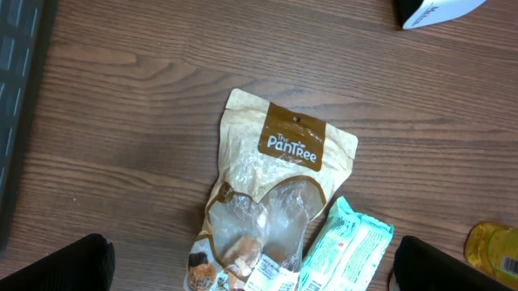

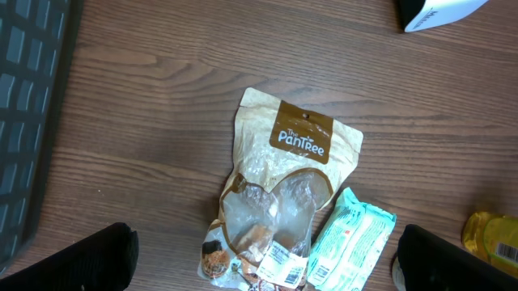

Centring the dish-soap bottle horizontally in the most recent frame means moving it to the left.
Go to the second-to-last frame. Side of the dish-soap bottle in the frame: right.
